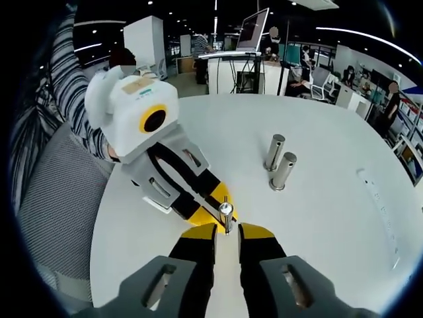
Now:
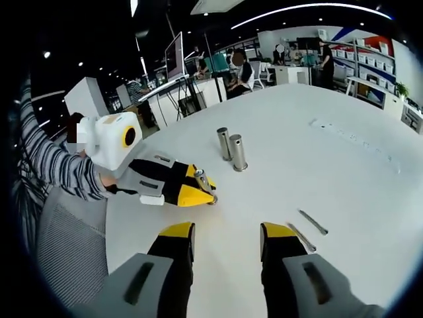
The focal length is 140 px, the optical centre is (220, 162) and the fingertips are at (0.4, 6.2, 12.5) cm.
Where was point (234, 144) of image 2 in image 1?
[285, 164]
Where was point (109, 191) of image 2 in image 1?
[116, 161]
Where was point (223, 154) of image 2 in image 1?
[266, 160]
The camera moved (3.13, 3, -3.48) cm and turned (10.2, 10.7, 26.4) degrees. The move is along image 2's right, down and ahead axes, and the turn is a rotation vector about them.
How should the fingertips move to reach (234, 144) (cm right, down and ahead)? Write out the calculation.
In image 1: (285, 164)
Lens distortion: too large to triangulate
Depth: about 21.8 cm
Right of the camera = (x - centre x) * depth / focal length = (234 - 220) * 21.8 / 140 = 2.2 cm
Down from the camera = (y - centre y) * depth / focal length = (144 - 162) * 21.8 / 140 = -2.8 cm
Offset = (right, down, depth) - fingertips = (2.2, -2.8, 21.8) - (0.4, 6.2, 12.5) = (1.8, -9.0, 9.3) cm
Is that point where the fingertips would close? no
